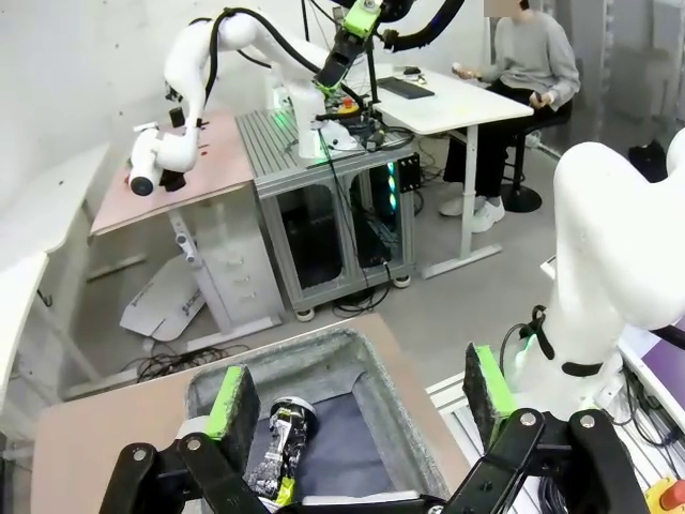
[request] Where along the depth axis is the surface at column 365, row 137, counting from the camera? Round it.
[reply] It's roughly 150 centimetres from the lens.
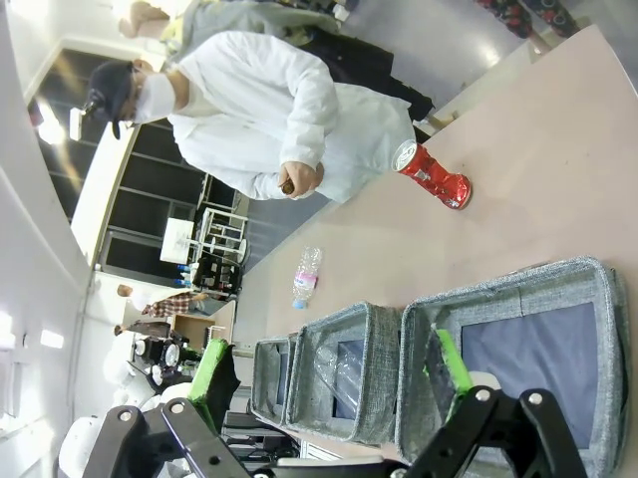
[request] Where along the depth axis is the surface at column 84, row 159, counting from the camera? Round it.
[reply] It's roughly 529 centimetres from the lens.
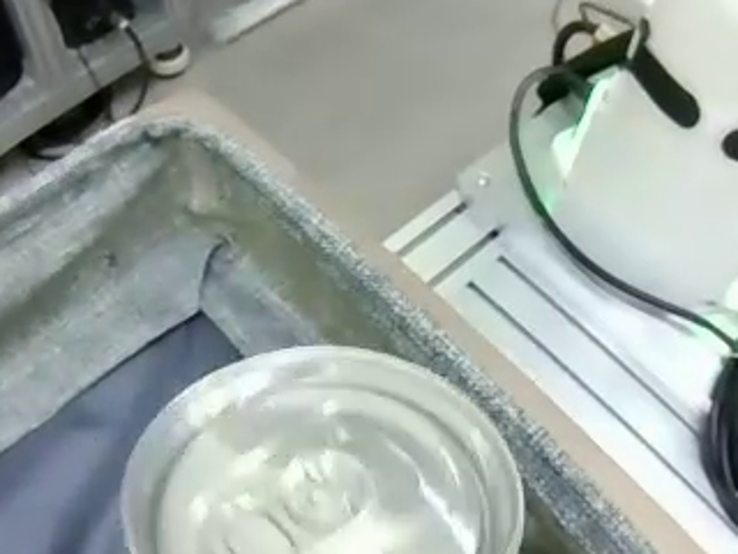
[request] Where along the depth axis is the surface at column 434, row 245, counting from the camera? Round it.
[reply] It's roughly 54 centimetres from the lens.
